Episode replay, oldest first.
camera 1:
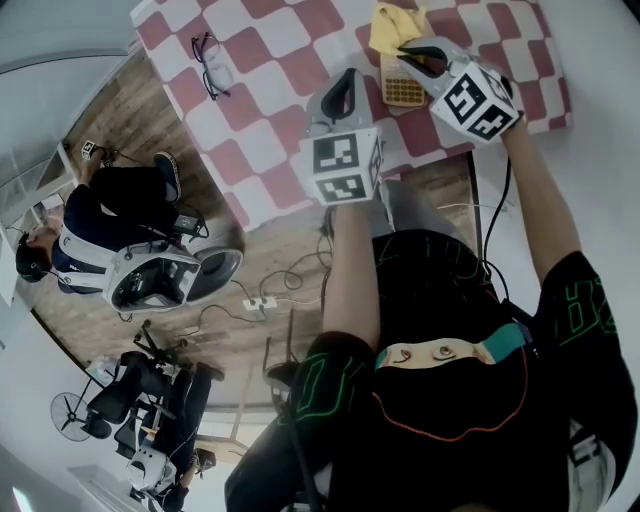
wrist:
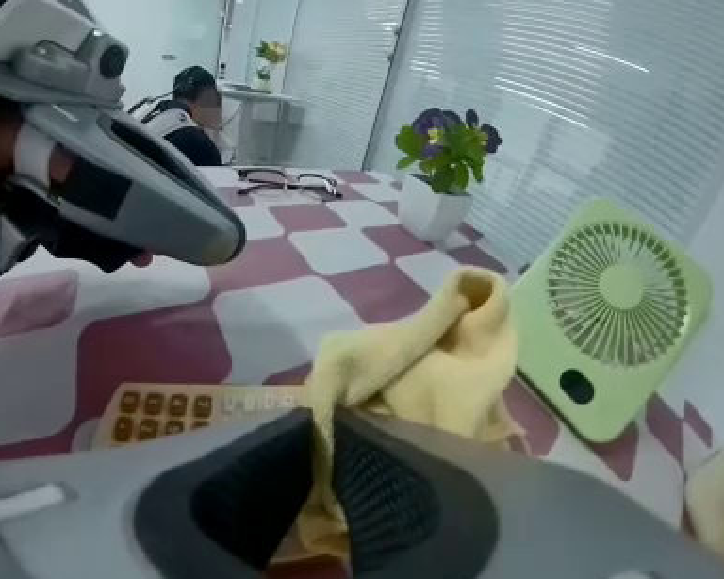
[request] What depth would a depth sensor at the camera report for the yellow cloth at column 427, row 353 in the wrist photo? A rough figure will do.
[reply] approx. 0.12 metres
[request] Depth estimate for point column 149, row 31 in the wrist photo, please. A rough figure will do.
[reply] approx. 2.13 metres
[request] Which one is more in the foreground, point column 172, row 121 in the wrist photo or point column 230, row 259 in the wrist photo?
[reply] point column 230, row 259 in the wrist photo
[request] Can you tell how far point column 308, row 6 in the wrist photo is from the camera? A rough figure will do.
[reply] approx. 1.24 metres
